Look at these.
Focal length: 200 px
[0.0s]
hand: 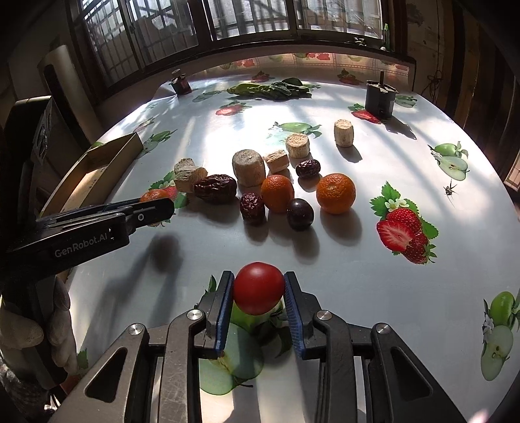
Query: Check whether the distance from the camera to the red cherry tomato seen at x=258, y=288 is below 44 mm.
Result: Nope.
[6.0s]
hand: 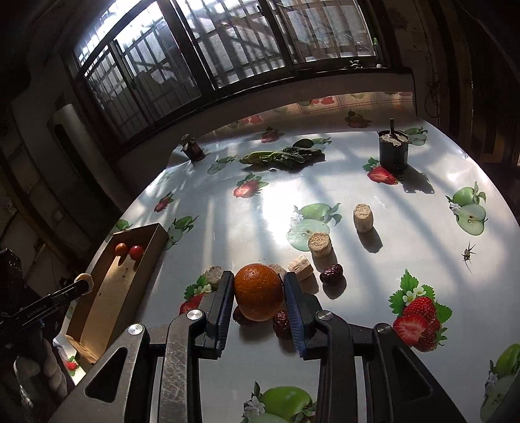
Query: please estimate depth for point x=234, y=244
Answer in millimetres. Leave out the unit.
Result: 299
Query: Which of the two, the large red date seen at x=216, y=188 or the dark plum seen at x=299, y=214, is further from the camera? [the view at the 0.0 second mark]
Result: large red date
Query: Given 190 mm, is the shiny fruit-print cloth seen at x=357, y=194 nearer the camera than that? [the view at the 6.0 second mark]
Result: Nope.
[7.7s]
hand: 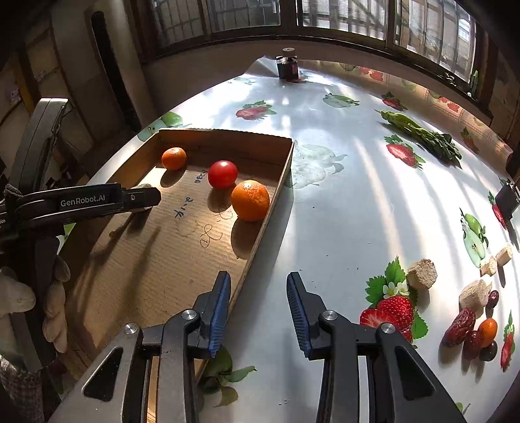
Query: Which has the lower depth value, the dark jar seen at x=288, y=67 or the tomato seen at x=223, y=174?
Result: tomato
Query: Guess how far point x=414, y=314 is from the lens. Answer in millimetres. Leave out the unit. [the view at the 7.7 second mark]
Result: 118
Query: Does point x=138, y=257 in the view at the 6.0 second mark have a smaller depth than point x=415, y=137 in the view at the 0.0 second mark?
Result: Nope.
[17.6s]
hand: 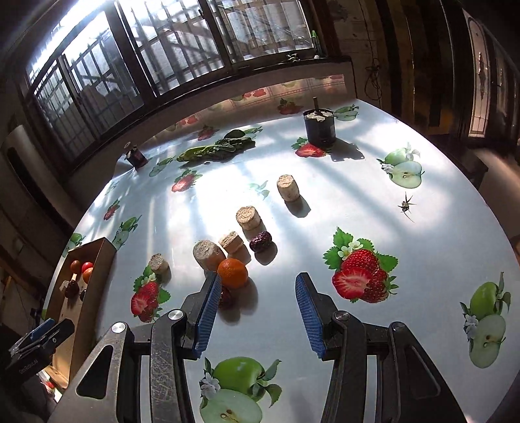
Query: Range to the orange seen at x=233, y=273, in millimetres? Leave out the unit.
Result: 188
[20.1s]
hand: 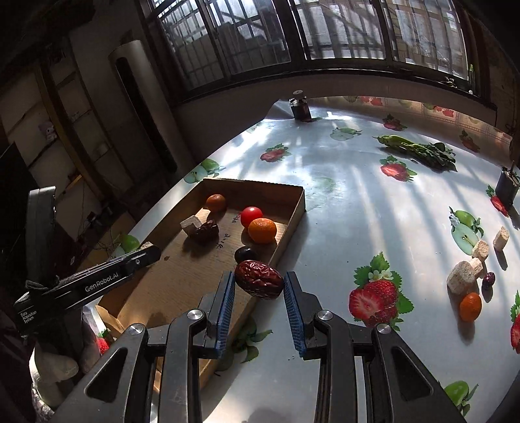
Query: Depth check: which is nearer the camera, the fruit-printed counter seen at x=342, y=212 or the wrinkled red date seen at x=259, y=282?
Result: wrinkled red date
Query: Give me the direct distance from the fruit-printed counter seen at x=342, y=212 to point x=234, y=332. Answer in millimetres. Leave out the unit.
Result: 207
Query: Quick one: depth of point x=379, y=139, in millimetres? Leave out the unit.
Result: 343
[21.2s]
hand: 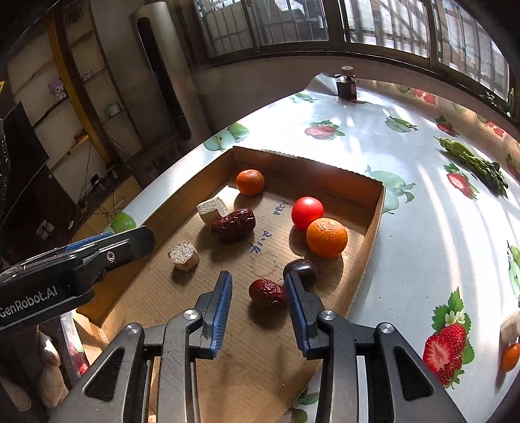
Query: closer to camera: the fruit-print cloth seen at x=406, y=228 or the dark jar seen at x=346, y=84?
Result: fruit-print cloth
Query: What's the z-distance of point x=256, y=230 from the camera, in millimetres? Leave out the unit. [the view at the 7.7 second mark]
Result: 177
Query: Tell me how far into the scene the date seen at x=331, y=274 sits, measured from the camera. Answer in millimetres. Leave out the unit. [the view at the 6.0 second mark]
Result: 194
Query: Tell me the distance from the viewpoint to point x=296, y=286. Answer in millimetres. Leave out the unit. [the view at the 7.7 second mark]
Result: 102
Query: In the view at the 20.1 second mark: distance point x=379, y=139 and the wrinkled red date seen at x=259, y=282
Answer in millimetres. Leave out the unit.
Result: 414
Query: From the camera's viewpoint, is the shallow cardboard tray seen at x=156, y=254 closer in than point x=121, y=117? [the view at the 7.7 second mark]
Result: Yep.
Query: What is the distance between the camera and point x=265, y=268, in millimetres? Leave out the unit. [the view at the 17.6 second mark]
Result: 210
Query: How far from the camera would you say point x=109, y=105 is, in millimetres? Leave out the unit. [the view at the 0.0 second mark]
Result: 1263
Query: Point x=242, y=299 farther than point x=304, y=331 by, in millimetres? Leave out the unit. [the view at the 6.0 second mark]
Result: 38
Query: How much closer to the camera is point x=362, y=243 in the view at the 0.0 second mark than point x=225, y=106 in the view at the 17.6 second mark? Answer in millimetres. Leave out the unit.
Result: 399
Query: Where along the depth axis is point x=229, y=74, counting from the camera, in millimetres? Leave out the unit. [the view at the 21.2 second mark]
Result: 1273
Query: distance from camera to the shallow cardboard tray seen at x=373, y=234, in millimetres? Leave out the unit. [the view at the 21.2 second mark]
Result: 135
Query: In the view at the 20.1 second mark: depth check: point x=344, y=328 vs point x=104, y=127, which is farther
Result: point x=104, y=127
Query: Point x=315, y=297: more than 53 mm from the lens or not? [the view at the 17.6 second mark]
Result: Yep.
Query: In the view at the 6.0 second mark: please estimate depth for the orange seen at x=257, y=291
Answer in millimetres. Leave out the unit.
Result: 104
